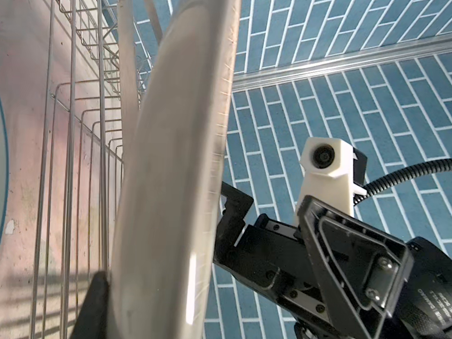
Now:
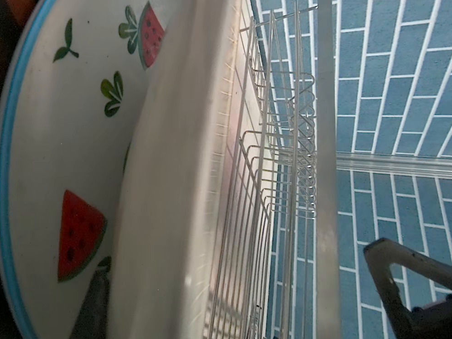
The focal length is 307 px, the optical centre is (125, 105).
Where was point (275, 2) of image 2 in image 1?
out of view
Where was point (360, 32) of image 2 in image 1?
out of view
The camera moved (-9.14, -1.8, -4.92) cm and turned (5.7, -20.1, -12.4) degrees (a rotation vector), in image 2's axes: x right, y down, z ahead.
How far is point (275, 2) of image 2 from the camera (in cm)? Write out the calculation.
Match in image 1: out of view, so can't triangulate
Depth ≈ 55.2 cm
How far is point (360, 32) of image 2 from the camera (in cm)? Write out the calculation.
Match in image 1: out of view, so can't triangulate
Depth ≈ 54.0 cm
